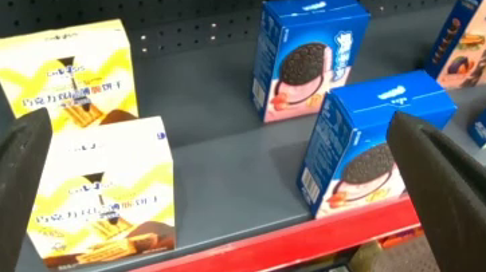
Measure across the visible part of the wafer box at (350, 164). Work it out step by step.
Physical size ≈ 16.8 cm
Endpoints: (316, 217), (411, 72)
Size in the image = √((411 - 316)² + (217 - 72)²) = 173 px
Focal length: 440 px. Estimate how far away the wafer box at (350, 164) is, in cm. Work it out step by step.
Distance from the camera = focal length × physical size / size in the image = 440 × 16.8 / 173 = 42.7 cm
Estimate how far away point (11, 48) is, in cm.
39.7
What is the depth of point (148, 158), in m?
0.32
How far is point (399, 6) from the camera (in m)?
0.73
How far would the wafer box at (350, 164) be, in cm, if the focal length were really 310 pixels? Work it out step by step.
Distance from the camera = focal length × physical size / size in the image = 310 × 16.8 / 173 = 30.1 cm
